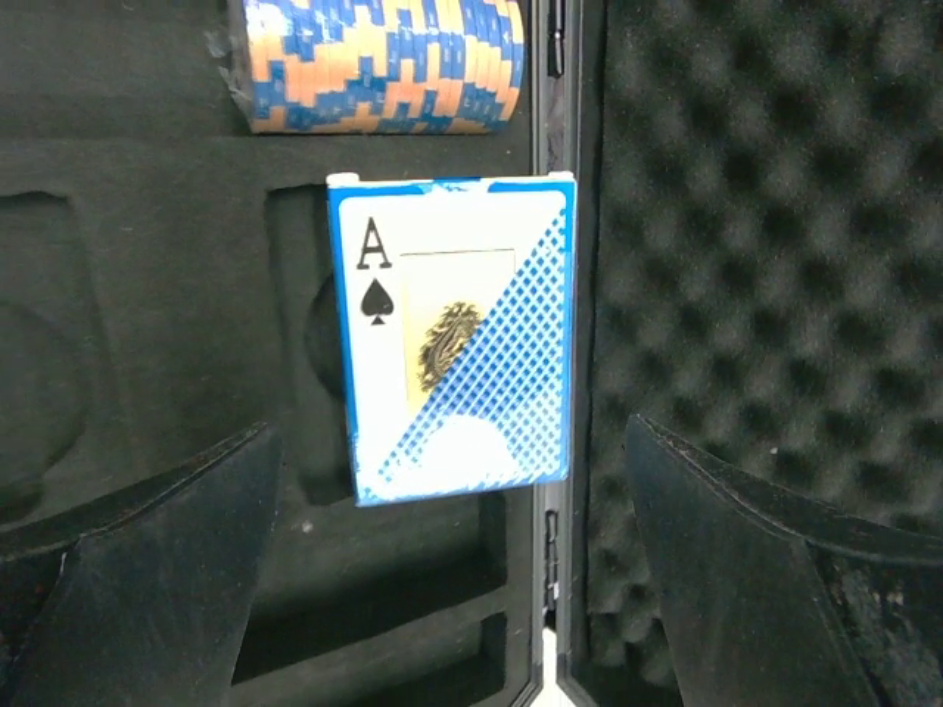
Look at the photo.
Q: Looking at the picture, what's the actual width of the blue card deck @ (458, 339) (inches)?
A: Around 2.6 inches, I'd say.
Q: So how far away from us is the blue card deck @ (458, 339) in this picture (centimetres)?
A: About 16.0 centimetres from the camera.
